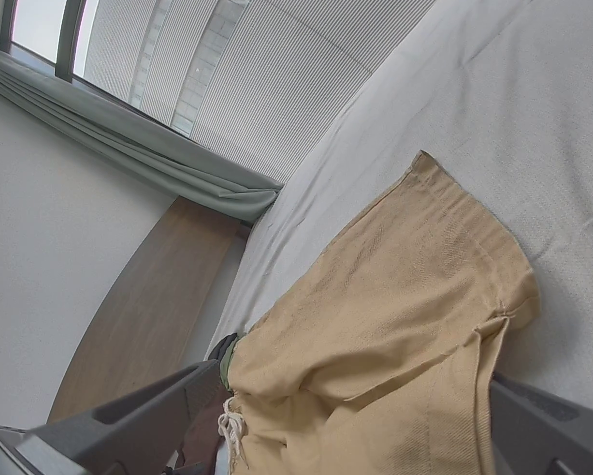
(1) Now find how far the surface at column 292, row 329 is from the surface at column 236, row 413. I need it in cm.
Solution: 19.4
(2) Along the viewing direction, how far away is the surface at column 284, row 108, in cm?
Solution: 110.0
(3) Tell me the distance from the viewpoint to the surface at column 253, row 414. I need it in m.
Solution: 0.288
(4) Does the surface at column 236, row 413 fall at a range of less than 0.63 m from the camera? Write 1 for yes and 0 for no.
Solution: 1
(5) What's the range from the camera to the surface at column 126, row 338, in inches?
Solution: 33.6
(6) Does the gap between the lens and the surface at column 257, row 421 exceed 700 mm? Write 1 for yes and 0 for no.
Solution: 0
